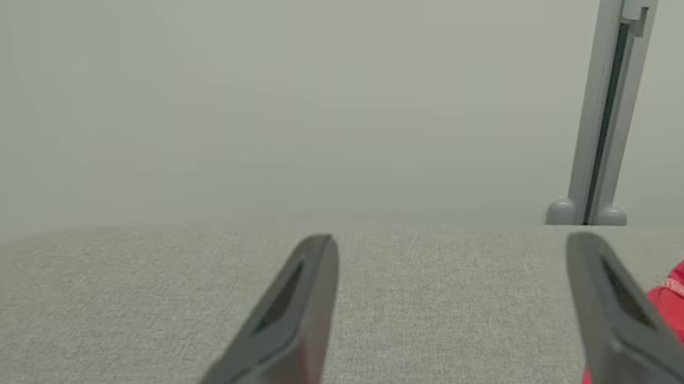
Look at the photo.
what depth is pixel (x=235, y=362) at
about 82 millimetres
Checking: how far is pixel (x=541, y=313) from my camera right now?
about 338 millimetres
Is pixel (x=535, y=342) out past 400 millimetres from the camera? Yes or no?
no
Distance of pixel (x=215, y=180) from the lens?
about 819 millimetres
